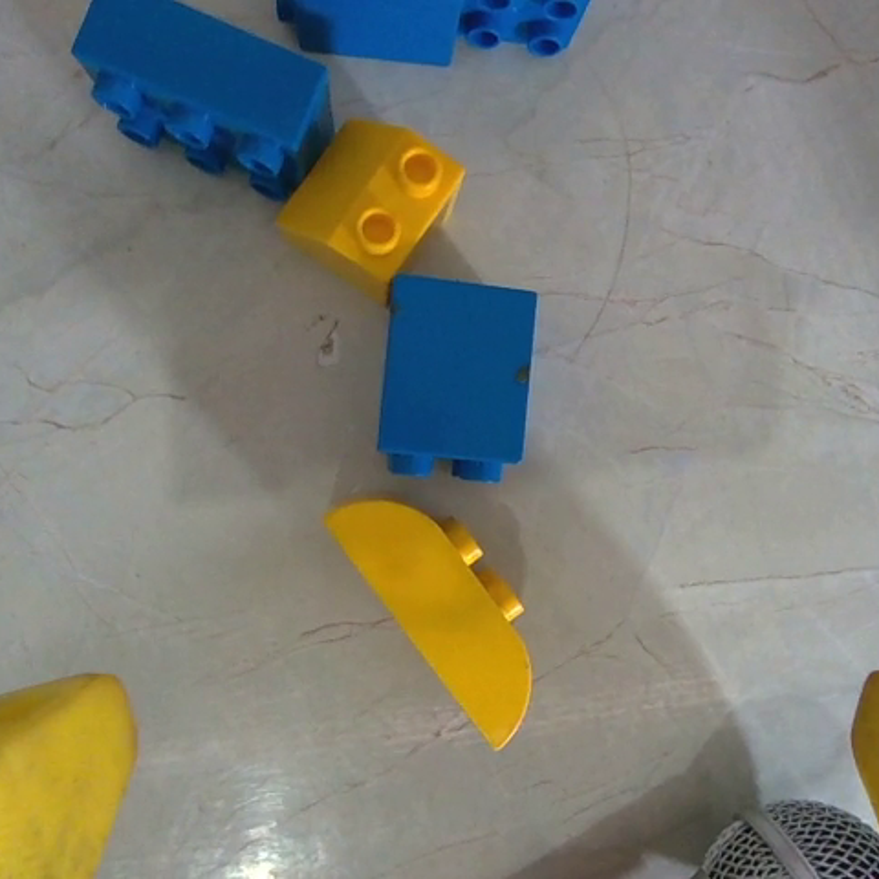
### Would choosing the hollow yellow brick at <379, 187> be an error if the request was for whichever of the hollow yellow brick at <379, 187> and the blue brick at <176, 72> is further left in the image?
yes

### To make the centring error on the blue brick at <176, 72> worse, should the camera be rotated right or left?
right

